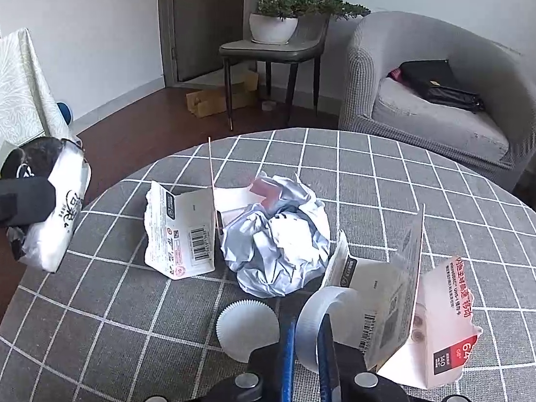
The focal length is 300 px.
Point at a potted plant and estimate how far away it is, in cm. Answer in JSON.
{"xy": [277, 25], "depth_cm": 103.1}
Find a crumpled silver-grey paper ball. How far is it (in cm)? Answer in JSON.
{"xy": [277, 243], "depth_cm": 13.0}
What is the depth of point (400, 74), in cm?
105.1
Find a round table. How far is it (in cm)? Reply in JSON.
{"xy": [112, 355], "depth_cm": 12.4}
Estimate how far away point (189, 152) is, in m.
0.252
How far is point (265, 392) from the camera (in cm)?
7.5
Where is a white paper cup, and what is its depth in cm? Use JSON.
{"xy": [326, 311], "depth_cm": 11.8}
